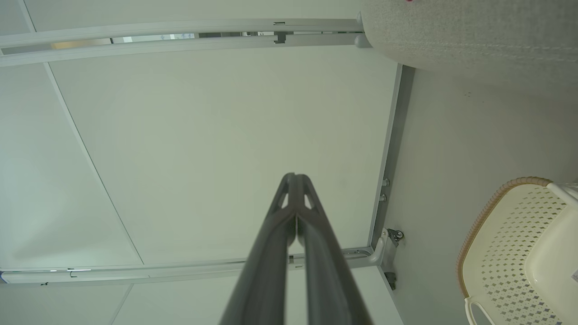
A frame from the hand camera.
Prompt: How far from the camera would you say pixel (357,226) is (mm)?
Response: 1080 mm

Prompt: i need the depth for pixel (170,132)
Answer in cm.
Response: 81.9 cm

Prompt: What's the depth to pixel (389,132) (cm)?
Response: 86.7 cm

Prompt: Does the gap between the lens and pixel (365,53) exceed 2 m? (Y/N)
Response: N

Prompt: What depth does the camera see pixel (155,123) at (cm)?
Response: 79.9 cm

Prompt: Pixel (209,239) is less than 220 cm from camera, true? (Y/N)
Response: Y

